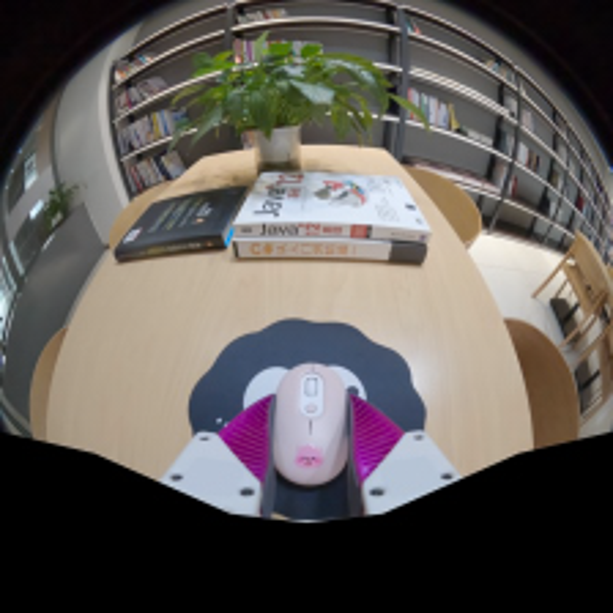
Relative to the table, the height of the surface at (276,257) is 0.000m.
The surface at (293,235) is 0.034m above the table.
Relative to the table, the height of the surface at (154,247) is 0.022m.
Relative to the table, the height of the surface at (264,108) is 0.193m.
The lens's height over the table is 0.215m.
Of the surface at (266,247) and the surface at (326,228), the surface at (266,247) is lower.
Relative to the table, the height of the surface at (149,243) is 0.030m.
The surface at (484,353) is 0.000m above the table.
